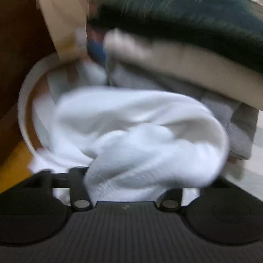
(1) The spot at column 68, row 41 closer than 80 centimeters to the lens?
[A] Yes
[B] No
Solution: A
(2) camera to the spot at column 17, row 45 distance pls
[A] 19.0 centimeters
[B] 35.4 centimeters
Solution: A
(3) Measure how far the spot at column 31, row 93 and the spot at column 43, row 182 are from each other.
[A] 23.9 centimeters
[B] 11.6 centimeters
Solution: A
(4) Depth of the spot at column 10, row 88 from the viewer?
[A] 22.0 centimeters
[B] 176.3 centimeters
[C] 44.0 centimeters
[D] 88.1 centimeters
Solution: A
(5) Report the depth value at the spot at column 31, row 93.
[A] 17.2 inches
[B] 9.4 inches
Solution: B
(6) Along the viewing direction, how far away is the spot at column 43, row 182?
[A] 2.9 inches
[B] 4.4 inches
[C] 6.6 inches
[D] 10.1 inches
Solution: A
